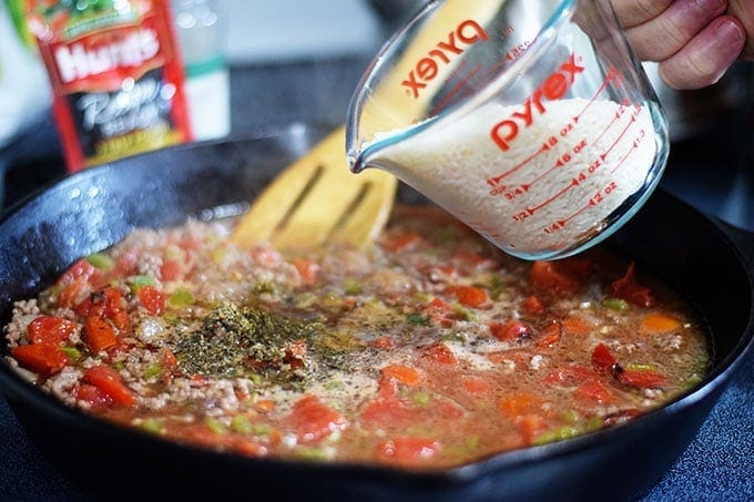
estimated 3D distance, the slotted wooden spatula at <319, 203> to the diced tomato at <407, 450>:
18 centimeters
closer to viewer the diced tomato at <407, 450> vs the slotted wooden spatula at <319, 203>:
The diced tomato
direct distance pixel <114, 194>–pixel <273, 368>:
14 centimeters
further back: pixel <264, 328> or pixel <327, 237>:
Pixel <327, 237>
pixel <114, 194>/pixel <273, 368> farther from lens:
Pixel <114, 194>
